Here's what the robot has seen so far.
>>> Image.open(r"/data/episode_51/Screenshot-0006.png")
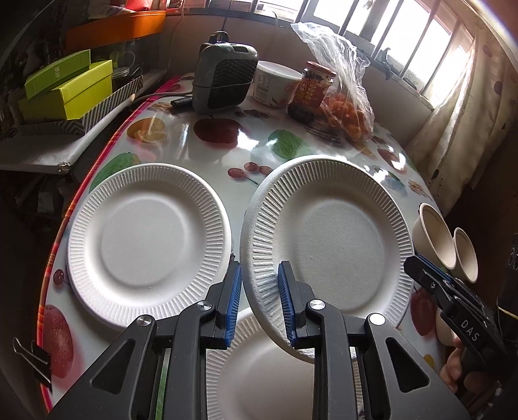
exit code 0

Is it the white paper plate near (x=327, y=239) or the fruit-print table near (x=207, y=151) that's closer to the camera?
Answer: The white paper plate
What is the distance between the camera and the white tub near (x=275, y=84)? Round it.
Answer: Approx. 14 in
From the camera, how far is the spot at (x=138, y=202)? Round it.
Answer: Approx. 7 in
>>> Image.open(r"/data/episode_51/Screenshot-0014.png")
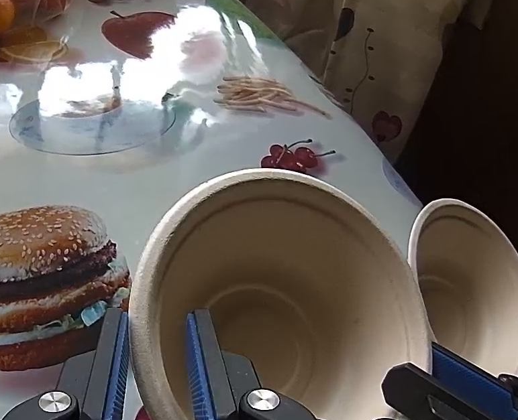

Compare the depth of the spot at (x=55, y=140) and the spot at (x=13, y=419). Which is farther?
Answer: The spot at (x=55, y=140)
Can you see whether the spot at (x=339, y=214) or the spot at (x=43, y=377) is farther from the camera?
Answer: The spot at (x=339, y=214)
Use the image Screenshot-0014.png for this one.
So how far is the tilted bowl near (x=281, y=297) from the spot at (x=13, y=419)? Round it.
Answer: Approx. 6 in
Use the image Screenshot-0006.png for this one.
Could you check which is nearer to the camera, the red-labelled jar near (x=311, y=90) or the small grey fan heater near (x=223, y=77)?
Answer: The small grey fan heater
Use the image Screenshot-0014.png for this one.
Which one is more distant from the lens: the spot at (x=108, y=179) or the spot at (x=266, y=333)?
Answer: The spot at (x=108, y=179)
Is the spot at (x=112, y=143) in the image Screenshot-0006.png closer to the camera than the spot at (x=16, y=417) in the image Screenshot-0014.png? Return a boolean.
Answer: False
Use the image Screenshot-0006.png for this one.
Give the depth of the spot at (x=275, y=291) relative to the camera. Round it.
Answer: Approx. 5 in
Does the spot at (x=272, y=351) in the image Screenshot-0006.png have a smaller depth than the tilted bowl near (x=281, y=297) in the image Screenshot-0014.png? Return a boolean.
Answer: True
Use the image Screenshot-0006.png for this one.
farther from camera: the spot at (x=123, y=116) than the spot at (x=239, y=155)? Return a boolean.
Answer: True
